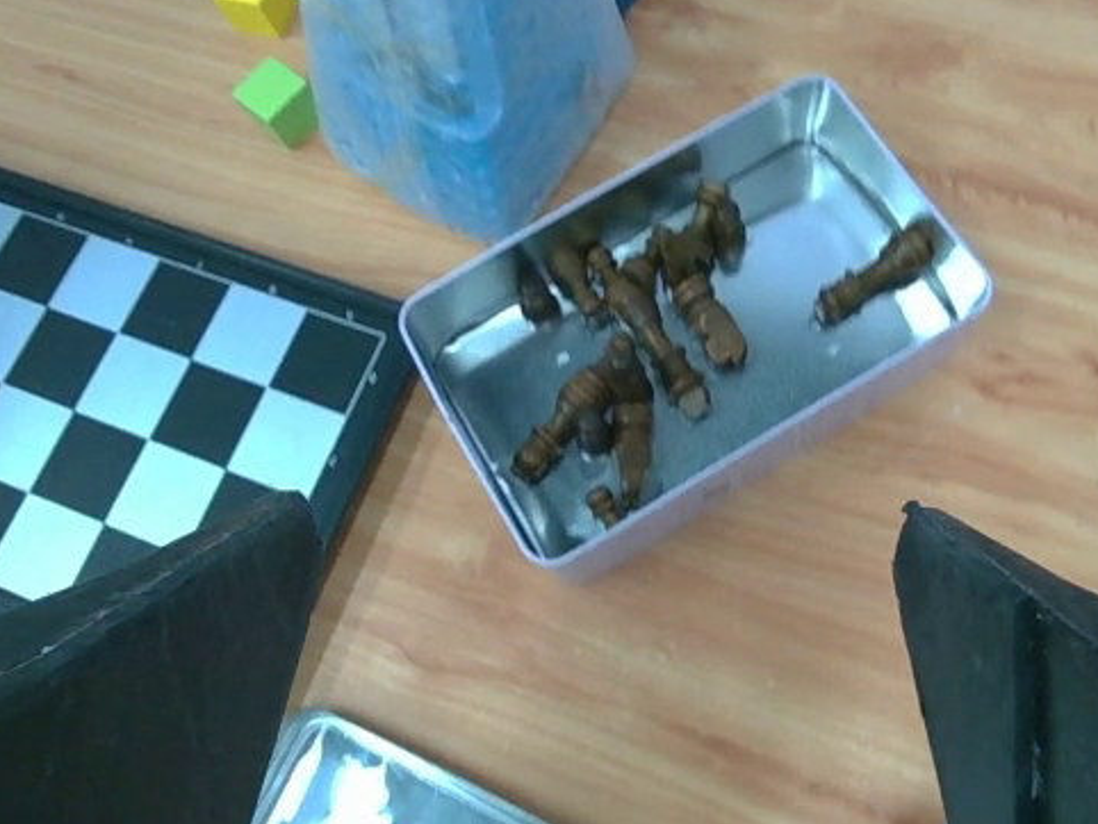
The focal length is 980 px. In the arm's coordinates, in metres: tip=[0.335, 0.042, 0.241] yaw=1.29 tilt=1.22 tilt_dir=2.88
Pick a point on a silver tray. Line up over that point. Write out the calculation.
Silver tray: at (830, 194)
Going straight down, the gripper lands at: (666, 656)
Gap right in the image ≈ 0.072 m
Gap up in the image ≈ 0.187 m
Image right, in the arm's axes = (cos(yaw), sin(yaw)) = (cos(1.29), sin(1.29)) = (0.277, 0.961)
Image up, in the arm's axes = (-sin(yaw), cos(yaw)) = (-0.961, 0.277)
Move = gap right * image right + gap up * image up = 0.072 * (0.277, 0.961) + 0.187 * (-0.961, 0.277) = (-0.160, 0.121) m
New position = tip + move = (0.335, 0.042) + (-0.160, 0.121) = (0.175, 0.163) m
Distance to move = sqrt((-0.160)^2 + 0.121^2) = 0.201 m
Already lined up (within 0.02 m)? 0.201 >= 0.02, so no
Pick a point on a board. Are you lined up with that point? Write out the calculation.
Board: at (10, 376)
Going straight down, the gripper lands at: (666, 656)
Gap right in the image ≈ -0.264 m
Gap up in the image ≈ 0.110 m
Image right, in the arm's axes = (cos(yaw), sin(yaw)) = (cos(1.29), sin(1.29)) = (0.277, 0.961)
Image up, in the arm's axes = (-sin(yaw), cos(yaw)) = (-0.961, 0.277)
Move = gap right * image right + gap up * image up = -0.264 * (0.277, 0.961) + 0.110 * (-0.961, 0.277) = (-0.179, -0.223) m
New position = tip + move = (0.335, 0.042) + (-0.179, -0.223) = (0.156, -0.181) m
Distance to move = sqrt((-0.179)^2 + (-0.223)^2) = 0.286 m
Lined up (within 0.02 m)? 0.286 >= 0.02, so no
